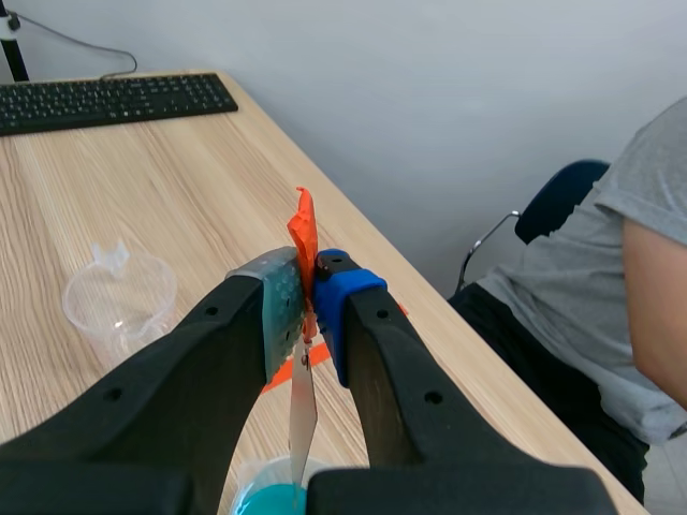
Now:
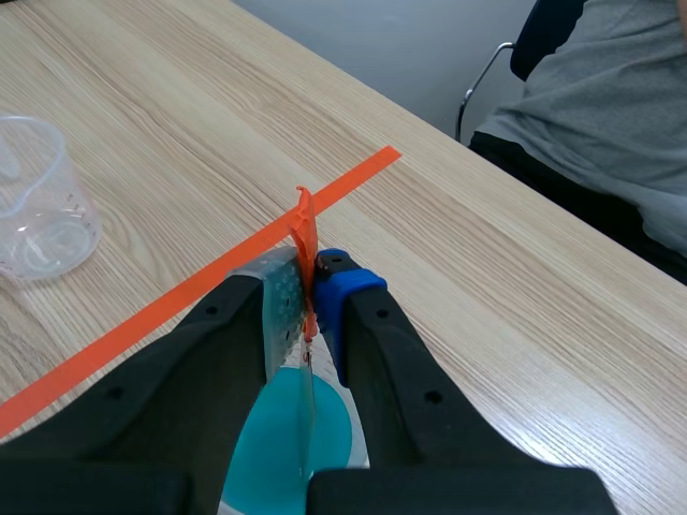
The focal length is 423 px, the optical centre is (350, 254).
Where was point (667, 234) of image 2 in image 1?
[619, 413]
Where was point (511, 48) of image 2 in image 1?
[517, 217]
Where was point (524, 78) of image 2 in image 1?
[526, 243]
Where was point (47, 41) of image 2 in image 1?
[158, 162]
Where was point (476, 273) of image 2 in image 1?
hidden
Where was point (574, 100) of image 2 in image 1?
[556, 284]
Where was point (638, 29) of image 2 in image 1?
[609, 245]
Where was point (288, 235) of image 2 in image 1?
hidden
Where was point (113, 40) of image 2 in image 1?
[205, 169]
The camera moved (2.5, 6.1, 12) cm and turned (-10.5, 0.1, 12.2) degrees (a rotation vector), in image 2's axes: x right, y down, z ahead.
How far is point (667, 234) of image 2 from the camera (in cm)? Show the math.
Same point in image 1: (619, 413)
Lens distortion: small
Without the rotation = (619, 413) rotated by (10.5, -0.1, -12.2) degrees = (626, 273)
Shift in x = 626 - 667 = -41 px
Pixels from centre = 626 - 350 = 276 px
Depth = (focal length · move right - pixels from centre · move ahead) / shift = (423 · 2.5 - 276 · 12) / (-41) = (1057.5 - 3312) / (-41) = -2254.5 / (-41) = 55.0 cm
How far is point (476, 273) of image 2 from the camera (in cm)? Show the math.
Same point in image 1: hidden, so can't triangulate
Depth ≈ 35.3 cm
